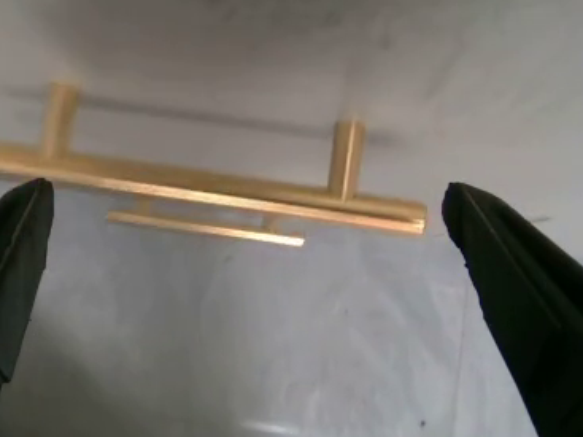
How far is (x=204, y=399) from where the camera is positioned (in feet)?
1.811

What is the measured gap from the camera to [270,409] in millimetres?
560

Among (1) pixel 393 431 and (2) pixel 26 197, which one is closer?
(2) pixel 26 197

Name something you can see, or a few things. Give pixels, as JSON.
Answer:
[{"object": "handle", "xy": [191, 177]}]

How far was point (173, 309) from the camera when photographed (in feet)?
1.806

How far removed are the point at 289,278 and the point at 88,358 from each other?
0.234m

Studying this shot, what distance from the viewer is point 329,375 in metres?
0.569

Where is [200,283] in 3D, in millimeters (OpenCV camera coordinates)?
(-99, 70, 554)

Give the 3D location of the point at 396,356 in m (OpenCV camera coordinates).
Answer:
(0.108, 0.146, 0.576)

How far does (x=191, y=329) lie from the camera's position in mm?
553

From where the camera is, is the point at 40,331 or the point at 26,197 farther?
the point at 40,331

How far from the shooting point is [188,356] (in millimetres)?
551

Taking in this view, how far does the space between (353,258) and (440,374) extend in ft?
0.506

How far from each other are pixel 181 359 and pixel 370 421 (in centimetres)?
21.1

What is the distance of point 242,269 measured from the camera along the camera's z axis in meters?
0.558

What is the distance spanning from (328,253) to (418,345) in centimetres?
13.7

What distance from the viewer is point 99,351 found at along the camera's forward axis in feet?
1.770

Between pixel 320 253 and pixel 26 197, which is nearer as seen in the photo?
pixel 26 197
